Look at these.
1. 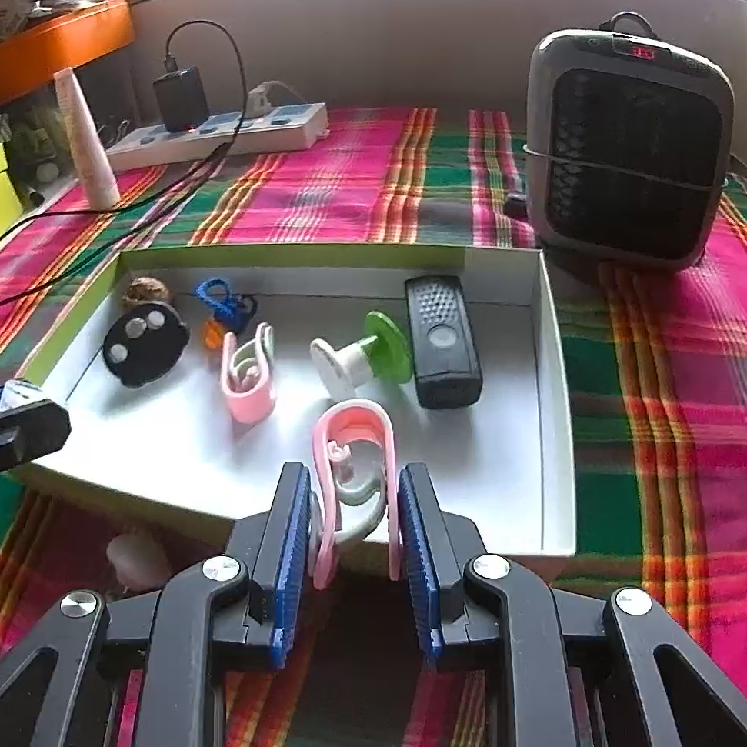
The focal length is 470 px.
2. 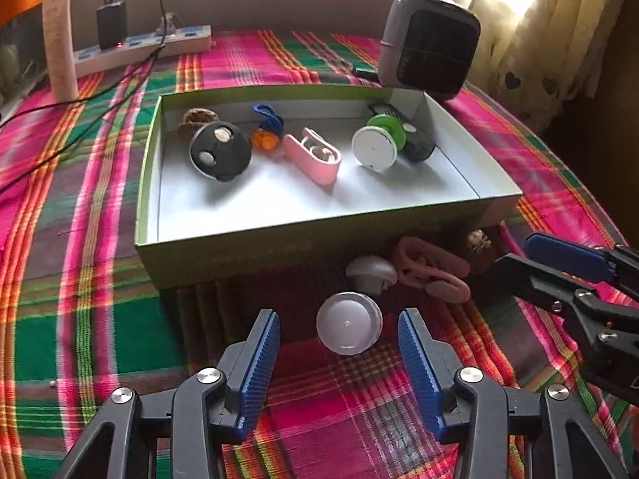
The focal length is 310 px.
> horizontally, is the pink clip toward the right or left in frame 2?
right
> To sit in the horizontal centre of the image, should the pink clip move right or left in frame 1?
right
